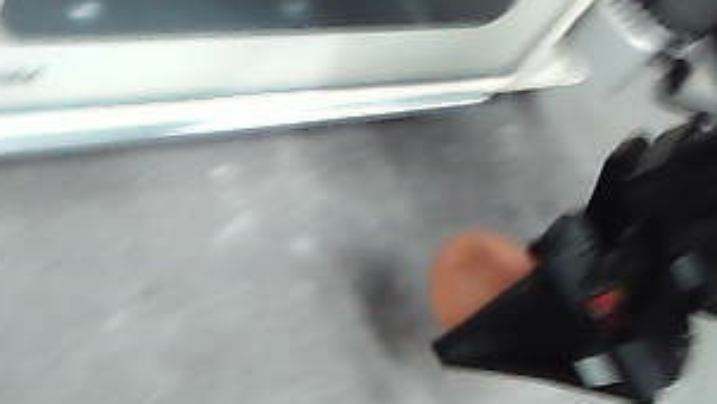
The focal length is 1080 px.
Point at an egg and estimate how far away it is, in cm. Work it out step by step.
Pixel: (480, 274)
Edges: (430, 299), (511, 240)
Span in pixels = sqrt((511 - 430)^2 + (299 - 240)^2) = 100 px
Real span: about 3.9 cm
Depth = focal length * real span / span in pixels = 1080 * 3.9 / 100 = 42.1 cm
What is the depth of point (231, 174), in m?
0.442
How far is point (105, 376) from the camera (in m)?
0.366
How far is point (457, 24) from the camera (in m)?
0.445
